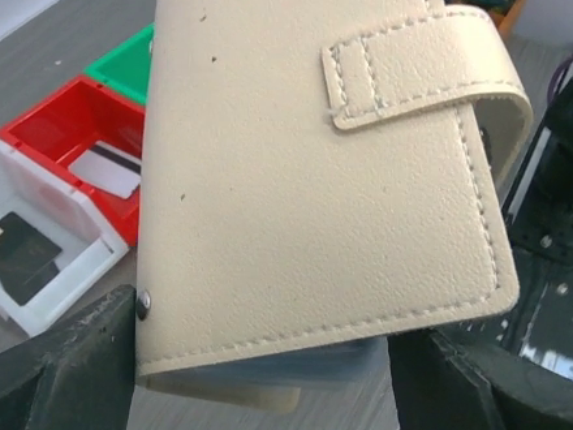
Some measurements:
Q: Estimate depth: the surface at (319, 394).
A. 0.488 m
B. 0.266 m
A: A.
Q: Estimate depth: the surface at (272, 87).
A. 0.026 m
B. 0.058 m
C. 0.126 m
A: C.
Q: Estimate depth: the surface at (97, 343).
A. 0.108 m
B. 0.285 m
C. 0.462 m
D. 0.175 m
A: A.
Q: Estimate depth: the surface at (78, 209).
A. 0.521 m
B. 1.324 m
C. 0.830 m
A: A.
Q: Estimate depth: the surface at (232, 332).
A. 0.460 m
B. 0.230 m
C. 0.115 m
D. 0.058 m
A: C.
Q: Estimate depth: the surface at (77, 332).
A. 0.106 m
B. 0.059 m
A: A.
